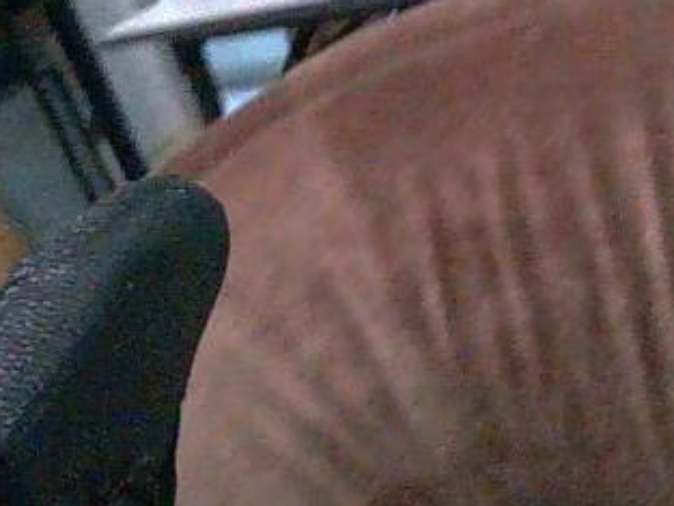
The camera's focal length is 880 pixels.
Operator: Can you see the ribbed backrest? Answer yes or no.
Robot: yes
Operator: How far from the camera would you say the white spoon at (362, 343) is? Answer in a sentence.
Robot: There isn't a white spoon in this view.
